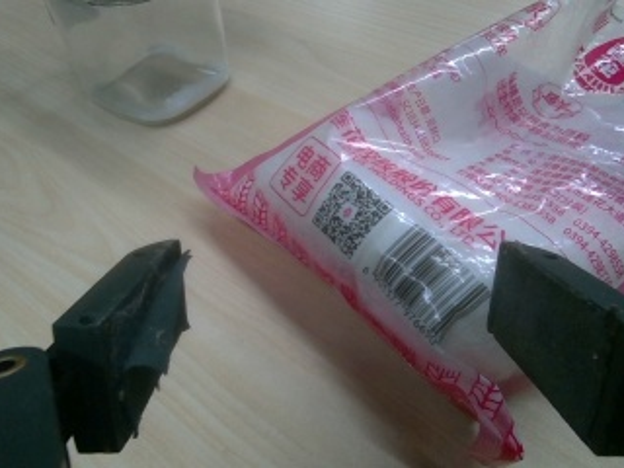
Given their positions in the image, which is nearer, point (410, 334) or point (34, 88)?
point (410, 334)

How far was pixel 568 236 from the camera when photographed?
0.12 m

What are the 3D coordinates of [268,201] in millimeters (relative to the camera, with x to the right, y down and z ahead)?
(-17, -12, 160)

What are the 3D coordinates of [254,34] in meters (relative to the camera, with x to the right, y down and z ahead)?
(-0.042, -0.146, 0.307)

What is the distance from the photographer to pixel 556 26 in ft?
0.56

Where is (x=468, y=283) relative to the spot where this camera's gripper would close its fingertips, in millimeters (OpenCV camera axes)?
(38, 7, 6)

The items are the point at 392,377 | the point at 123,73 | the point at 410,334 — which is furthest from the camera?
the point at 123,73

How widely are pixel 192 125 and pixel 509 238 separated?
184 mm

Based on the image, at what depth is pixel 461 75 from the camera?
15.9cm

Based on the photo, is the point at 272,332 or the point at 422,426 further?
the point at 272,332

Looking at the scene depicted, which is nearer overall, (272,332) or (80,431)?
(80,431)

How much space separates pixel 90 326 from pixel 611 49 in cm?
21.9

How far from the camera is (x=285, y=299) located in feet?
0.56

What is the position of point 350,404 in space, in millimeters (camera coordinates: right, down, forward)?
(13, 58, 144)

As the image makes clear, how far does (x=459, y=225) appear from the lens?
0.13 metres

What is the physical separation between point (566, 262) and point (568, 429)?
87 mm

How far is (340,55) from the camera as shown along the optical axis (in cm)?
28.6

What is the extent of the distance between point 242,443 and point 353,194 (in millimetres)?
89

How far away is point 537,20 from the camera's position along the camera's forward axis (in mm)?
166

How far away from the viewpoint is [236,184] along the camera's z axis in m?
0.17

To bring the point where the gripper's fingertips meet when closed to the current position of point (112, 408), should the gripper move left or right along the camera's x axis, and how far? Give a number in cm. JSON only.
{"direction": "left", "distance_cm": 3.6}

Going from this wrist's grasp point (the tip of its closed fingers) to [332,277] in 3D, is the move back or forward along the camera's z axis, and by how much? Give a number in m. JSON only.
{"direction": "forward", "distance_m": 0.035}

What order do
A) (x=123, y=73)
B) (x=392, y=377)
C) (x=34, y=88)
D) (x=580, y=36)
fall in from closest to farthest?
(x=392, y=377) → (x=580, y=36) → (x=123, y=73) → (x=34, y=88)

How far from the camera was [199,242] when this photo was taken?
188mm

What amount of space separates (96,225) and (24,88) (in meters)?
0.14

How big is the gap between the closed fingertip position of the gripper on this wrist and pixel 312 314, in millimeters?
58

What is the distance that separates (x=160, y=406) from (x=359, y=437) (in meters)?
0.07
